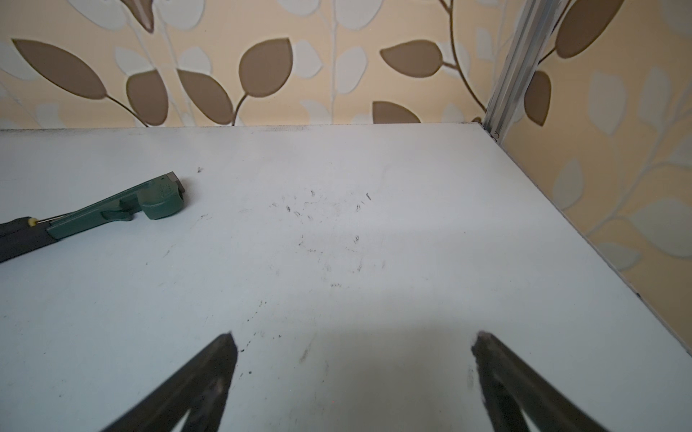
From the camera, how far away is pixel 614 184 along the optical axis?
0.29 meters

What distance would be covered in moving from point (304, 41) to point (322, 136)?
5.63 inches

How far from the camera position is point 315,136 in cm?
41.8

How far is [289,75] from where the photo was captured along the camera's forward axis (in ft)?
1.39

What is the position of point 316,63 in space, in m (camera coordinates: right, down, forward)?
(-0.065, -0.233, 0.415)

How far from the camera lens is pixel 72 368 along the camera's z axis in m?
0.17

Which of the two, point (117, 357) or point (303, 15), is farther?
point (303, 15)

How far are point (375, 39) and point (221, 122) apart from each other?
0.32 m

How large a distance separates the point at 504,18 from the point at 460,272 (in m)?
0.40

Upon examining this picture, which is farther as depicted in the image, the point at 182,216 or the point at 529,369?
the point at 182,216

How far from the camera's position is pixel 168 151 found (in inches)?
14.87

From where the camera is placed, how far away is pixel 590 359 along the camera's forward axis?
6.99 inches

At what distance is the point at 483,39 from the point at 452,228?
33.1 cm

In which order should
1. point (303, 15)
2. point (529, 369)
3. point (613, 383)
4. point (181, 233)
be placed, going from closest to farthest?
point (529, 369) → point (613, 383) → point (181, 233) → point (303, 15)

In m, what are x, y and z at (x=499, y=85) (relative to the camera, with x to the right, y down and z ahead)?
(0.263, -0.212, 0.442)

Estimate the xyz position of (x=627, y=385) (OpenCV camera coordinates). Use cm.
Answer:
(18.7, 11.4, 16.6)

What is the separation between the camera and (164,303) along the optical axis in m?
0.21

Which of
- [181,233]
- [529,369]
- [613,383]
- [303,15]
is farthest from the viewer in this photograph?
[303,15]

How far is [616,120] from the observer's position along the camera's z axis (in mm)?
289

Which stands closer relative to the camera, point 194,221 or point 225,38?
point 194,221

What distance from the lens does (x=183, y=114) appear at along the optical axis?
0.46 m

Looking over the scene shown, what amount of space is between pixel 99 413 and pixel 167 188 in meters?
0.20

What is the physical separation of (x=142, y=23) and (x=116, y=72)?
0.325 feet
